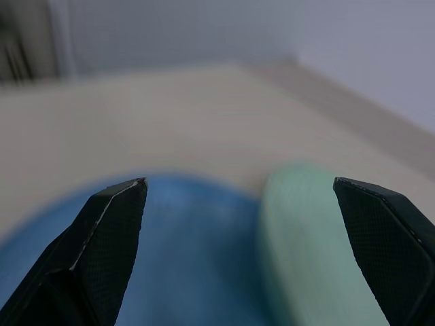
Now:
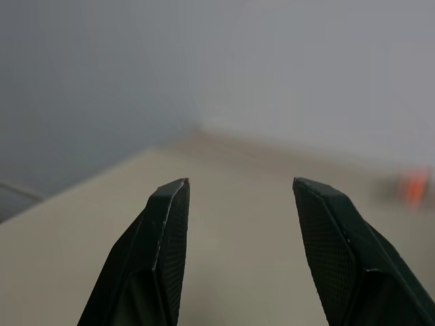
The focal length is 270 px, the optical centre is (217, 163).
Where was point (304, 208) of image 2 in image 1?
on the gripper
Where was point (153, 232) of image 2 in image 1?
on the gripper
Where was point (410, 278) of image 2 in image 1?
on the gripper
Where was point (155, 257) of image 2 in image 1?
on the gripper
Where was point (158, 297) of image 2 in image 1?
on the gripper
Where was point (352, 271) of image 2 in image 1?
on the gripper
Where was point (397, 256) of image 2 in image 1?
on the gripper
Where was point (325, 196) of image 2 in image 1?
on the gripper
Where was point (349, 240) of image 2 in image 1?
on the gripper
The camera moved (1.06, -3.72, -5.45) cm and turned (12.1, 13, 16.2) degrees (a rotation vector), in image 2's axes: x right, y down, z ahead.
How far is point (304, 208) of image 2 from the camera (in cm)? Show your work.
Match in image 1: it moves with the camera, so can't triangulate
Depth ~ 9.1 cm
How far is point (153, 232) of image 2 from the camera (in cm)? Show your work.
Match in image 1: it moves with the camera, so can't triangulate
Depth ~ 6.5 cm
